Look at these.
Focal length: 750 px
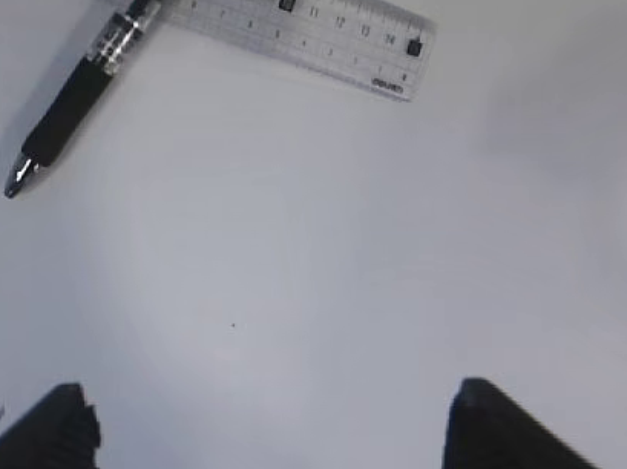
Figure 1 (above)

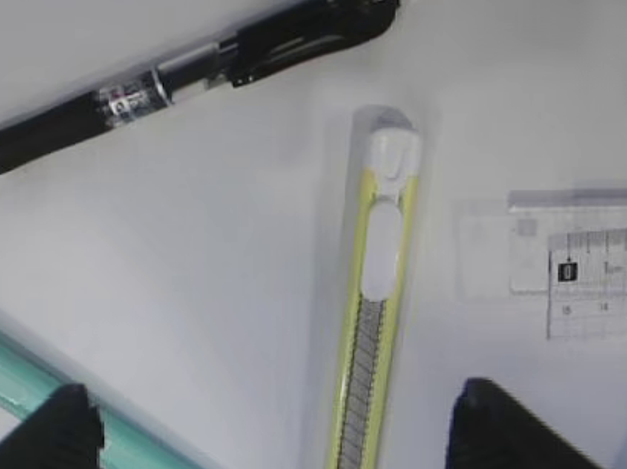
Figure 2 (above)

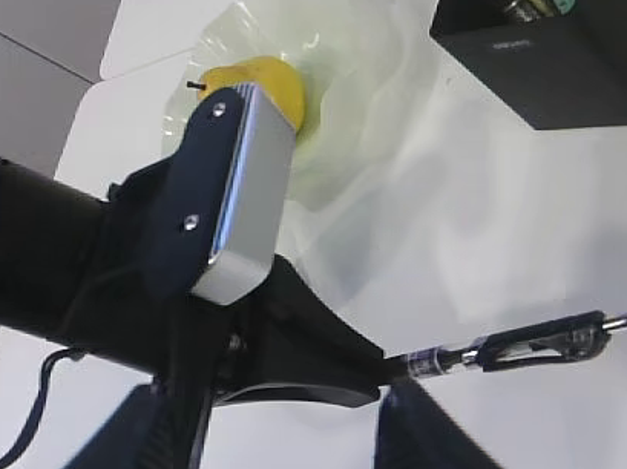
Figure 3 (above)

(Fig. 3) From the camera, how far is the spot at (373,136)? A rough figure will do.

I'd say 53 centimeters.

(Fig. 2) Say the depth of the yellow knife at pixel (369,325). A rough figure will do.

The camera is 22 centimeters from the yellow knife at pixel (369,325).

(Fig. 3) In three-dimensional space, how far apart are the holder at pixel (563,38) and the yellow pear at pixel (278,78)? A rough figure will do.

My estimate is 27 centimeters.

